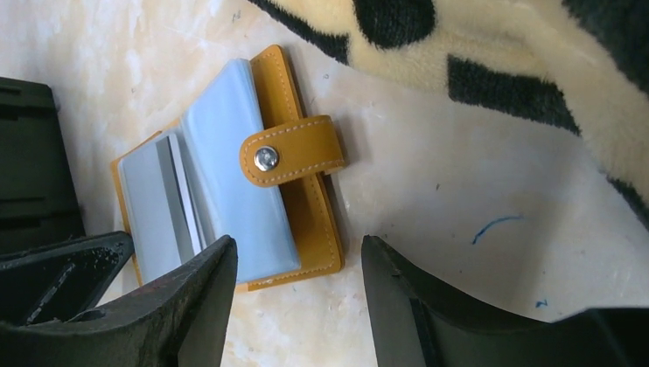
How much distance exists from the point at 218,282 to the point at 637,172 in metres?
0.106

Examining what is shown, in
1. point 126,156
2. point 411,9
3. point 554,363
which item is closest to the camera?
point 554,363

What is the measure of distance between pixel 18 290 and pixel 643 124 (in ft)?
0.858

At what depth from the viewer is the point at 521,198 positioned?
12.3 cm

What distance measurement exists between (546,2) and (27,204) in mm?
321

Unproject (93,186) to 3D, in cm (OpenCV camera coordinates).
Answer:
(-17.8, 0.2, 28.2)

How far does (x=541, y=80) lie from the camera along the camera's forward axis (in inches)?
3.71

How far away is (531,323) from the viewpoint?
0.073 meters

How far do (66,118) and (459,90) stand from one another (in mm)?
320

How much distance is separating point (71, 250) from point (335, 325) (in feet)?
0.528

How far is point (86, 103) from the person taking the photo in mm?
283

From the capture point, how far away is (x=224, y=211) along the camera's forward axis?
0.580ft

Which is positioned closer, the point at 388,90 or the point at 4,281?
the point at 388,90

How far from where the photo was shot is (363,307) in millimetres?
157

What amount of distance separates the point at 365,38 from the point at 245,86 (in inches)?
2.67

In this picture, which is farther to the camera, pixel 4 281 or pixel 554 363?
pixel 4 281

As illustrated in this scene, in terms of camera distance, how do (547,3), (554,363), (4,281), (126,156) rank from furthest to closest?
(126,156) > (4,281) > (547,3) > (554,363)

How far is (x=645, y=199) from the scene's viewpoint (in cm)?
7.1

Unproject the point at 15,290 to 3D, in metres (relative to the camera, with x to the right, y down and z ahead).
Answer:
(-0.165, 0.057, 0.192)

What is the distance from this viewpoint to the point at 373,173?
0.500ft

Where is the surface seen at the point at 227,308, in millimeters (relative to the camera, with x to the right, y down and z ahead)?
(-34, 44, 130)

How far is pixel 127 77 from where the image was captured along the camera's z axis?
0.250 m

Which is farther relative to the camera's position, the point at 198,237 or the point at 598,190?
the point at 198,237
